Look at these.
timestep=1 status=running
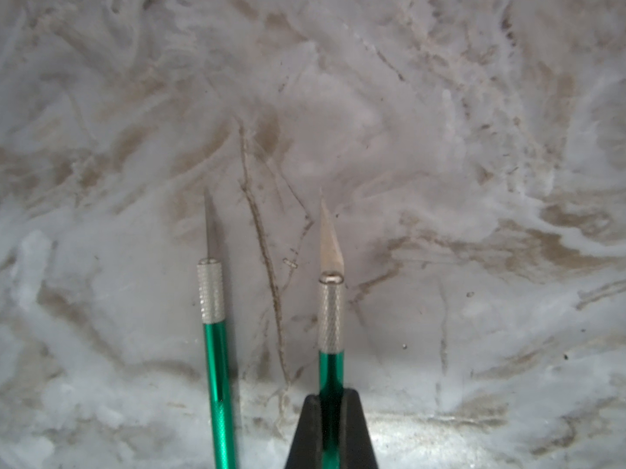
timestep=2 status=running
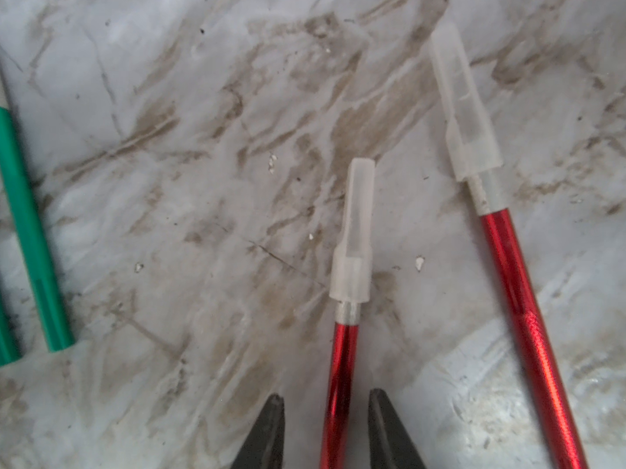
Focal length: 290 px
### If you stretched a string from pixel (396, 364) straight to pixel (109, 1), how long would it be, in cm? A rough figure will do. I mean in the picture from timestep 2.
I get 16 cm.

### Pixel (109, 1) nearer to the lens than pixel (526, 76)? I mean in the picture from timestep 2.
nope

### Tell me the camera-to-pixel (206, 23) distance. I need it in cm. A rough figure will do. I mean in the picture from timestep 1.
It's 10 cm away.

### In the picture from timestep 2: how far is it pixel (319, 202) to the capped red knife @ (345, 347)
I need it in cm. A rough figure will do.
Around 4 cm.

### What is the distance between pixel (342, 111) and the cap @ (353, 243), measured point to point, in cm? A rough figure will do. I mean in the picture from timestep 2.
Around 4 cm.

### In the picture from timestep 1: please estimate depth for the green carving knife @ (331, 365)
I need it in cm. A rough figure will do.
The camera is 10 cm from the green carving knife @ (331, 365).

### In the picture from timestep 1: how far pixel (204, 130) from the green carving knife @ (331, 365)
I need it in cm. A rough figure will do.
roughly 9 cm

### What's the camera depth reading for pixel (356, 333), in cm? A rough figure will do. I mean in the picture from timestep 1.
Close to 11 cm.

